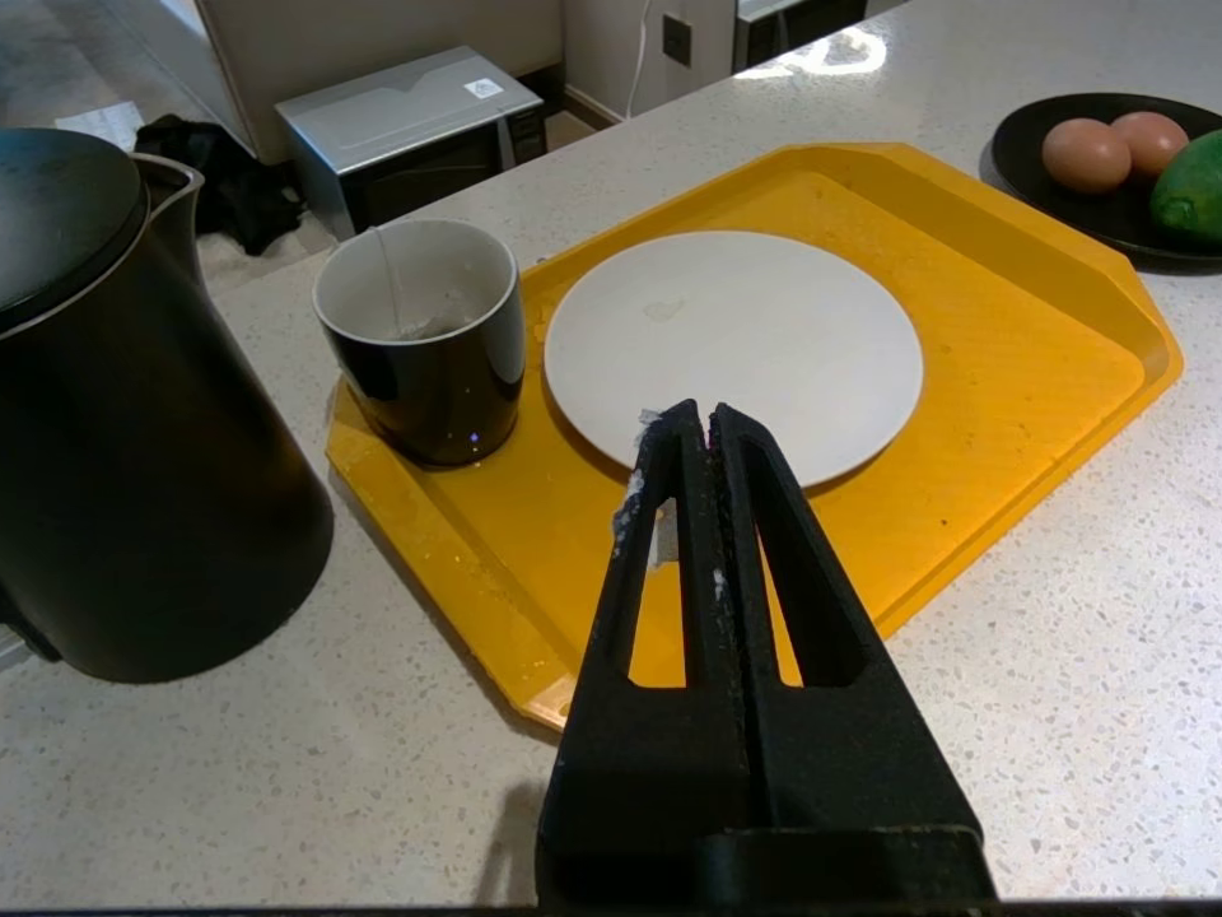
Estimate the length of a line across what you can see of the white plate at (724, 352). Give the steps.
True size ≈ 20.7 cm
Endpoints: (547, 333), (922, 375)
Size in pixels = √((922 - 547)² + (375 - 333)²) = 377 px
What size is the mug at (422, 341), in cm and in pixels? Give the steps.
True size ≈ 12.0 cm
Endpoints: (407, 220), (438, 465)
Size in pixels = √((438 - 407)² + (465 - 220)²) = 247 px
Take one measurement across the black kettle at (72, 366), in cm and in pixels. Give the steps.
True size ≈ 20.4 cm
Endpoints: (72, 133), (72, 665)
Size in pixels = 665 - 133 = 532 px
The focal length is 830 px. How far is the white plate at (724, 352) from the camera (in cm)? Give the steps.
Distance from the camera = focal length · true size / size in pixels = 830 · 20.7 / 377 = 45.6 cm
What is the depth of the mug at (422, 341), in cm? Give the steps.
Distance from the camera = focal length · true size / size in pixels = 830 · 12.0 / 247 = 40.3 cm
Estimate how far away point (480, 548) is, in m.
0.393
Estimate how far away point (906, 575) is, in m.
0.383
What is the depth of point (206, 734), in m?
0.326
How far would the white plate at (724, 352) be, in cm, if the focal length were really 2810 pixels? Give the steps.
Distance from the camera = focal length · true size / size in pixels = 2810 · 20.7 / 377 = 154.3 cm
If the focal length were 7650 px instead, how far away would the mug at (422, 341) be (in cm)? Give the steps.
Distance from the camera = focal length · true size / size in pixels = 7650 · 12.0 / 247 = 371.7 cm
